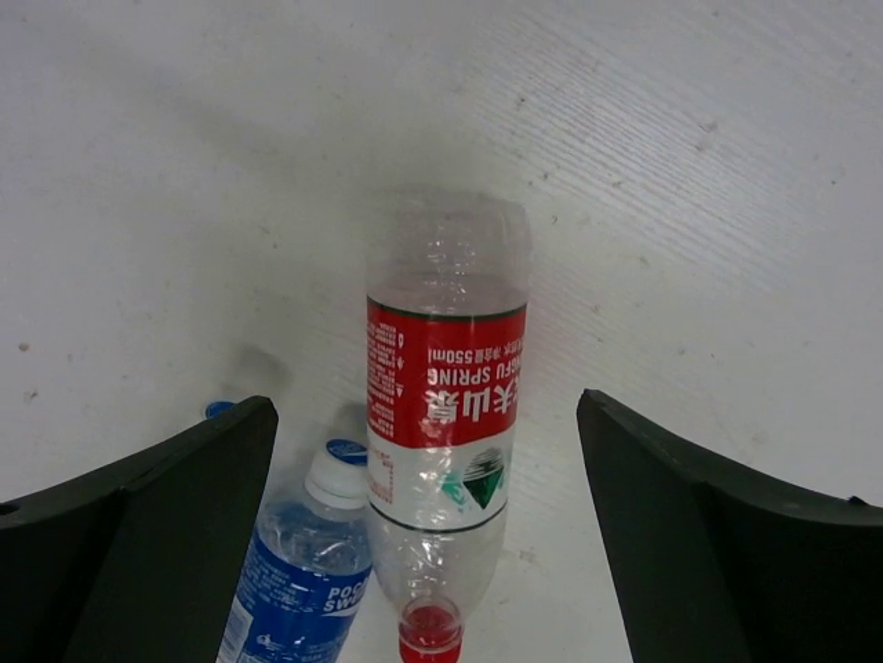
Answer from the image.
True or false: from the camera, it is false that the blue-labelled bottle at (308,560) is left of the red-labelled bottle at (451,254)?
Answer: False.
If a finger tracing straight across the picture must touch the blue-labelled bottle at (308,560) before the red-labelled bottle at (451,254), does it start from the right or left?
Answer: Left.
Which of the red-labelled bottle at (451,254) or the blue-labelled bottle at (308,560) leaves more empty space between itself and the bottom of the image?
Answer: The red-labelled bottle.
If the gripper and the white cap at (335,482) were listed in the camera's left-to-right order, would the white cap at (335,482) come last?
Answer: No.
